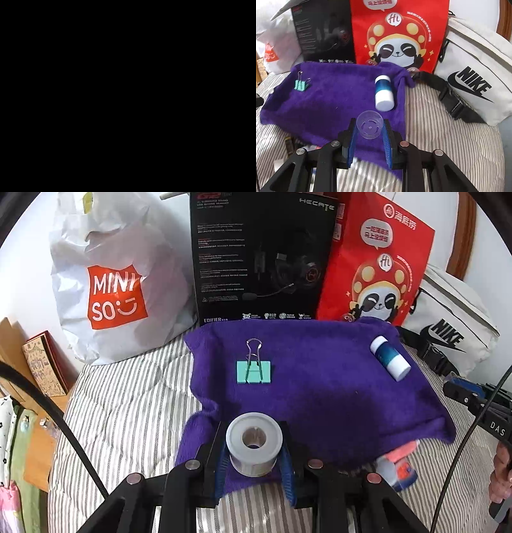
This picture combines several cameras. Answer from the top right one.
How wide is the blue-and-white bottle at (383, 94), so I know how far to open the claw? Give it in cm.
3.6 centimeters.
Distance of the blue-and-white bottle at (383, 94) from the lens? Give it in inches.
8.5 inches.
